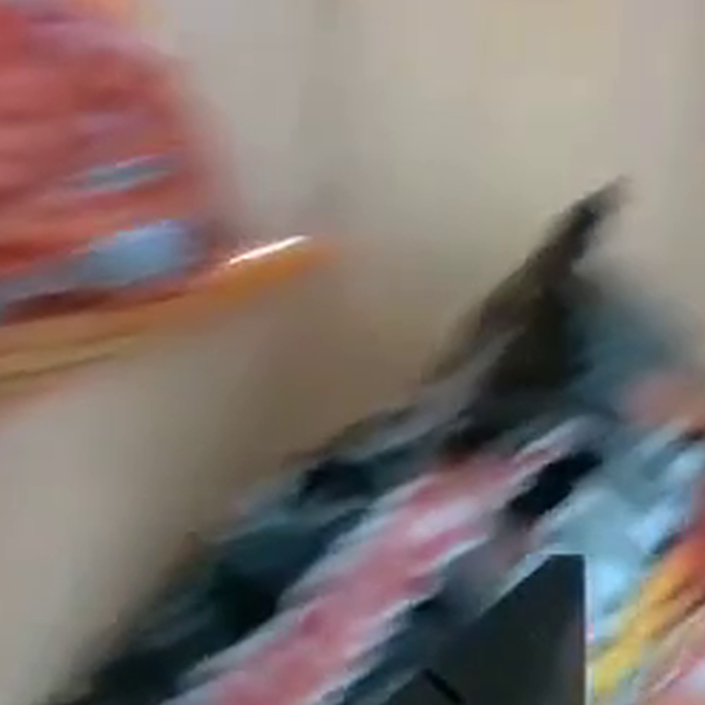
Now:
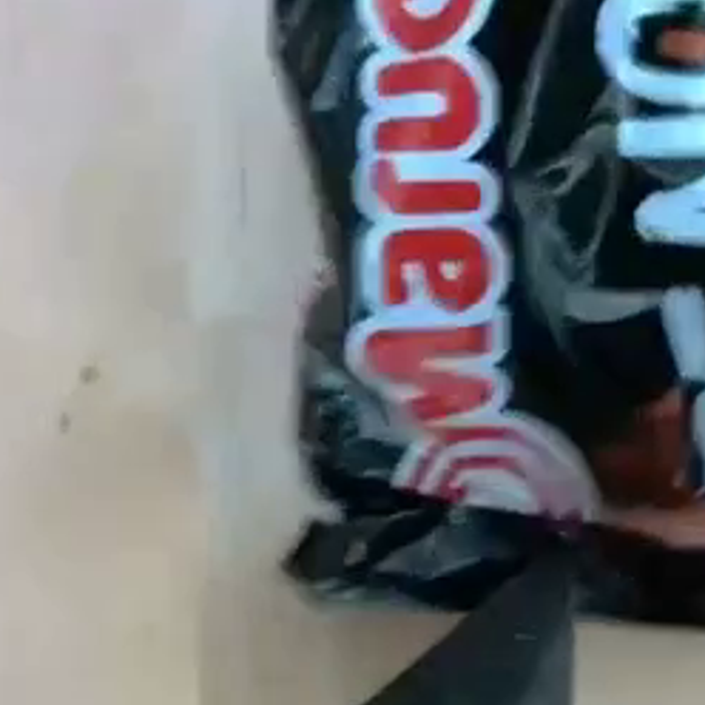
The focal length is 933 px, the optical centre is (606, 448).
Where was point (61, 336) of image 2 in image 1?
out of view
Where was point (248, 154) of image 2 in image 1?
out of view
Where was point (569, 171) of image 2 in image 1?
out of view
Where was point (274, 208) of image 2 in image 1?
out of view
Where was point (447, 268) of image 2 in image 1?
out of view
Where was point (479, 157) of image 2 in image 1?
out of view
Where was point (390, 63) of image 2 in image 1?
out of view
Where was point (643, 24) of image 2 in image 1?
out of view
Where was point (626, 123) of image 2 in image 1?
out of view
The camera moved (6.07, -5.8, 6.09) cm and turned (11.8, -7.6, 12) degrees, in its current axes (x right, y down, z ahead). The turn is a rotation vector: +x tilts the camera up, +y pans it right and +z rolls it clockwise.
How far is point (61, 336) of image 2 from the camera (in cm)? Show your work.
In image 1: out of view, so can't triangulate
Estimated depth: about 11.7 cm
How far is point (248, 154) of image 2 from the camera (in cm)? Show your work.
In image 1: out of view, so can't triangulate
Estimated depth: about 12.4 cm
